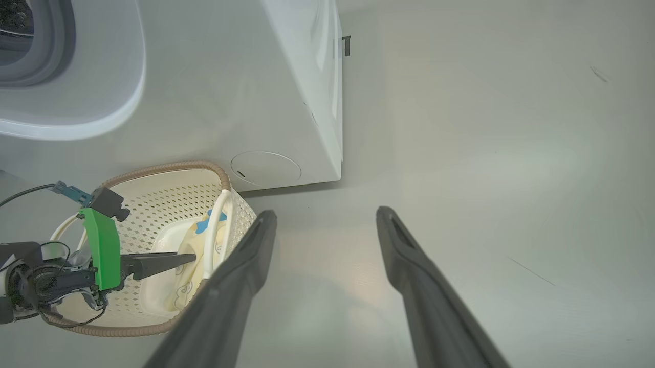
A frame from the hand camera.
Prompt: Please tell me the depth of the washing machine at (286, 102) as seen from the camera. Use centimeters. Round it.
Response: About 27 cm

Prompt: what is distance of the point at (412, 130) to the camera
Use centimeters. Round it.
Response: About 46 cm

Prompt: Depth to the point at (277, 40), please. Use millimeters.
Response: About 212 mm

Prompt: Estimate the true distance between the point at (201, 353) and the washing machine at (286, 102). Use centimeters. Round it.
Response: About 25 cm

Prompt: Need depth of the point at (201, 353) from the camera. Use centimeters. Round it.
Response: About 5 cm

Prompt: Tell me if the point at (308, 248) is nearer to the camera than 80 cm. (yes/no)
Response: Yes

